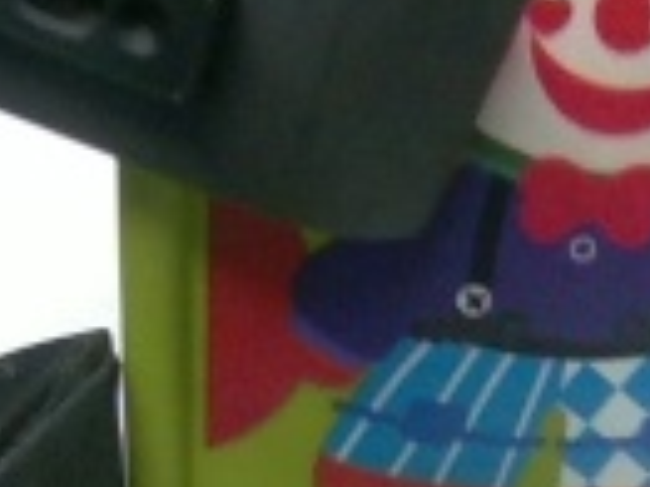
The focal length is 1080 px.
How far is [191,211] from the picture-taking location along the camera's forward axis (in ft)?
0.29

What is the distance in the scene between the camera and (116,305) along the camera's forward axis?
0.966 ft

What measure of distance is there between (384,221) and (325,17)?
1.5cm

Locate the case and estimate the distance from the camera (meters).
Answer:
(587, 241), 0.089 meters

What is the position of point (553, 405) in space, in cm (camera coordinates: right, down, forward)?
(2.1, 1.5, 9.6)

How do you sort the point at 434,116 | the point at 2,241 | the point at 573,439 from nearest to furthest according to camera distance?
the point at 434,116 → the point at 573,439 → the point at 2,241

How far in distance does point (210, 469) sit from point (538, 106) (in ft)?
0.13

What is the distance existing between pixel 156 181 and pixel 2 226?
24.2 centimetres

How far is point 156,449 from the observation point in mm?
88

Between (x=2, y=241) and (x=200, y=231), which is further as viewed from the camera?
(x=2, y=241)

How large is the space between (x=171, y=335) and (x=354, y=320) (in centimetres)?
1.6

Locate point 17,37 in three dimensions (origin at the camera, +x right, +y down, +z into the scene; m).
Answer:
(-0.019, -0.013, 0.070)

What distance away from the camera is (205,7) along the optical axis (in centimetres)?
6.7

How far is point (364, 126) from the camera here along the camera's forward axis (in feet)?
0.23

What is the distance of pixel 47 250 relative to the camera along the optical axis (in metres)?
0.31

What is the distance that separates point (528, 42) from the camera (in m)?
0.08

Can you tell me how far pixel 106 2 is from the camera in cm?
6.8
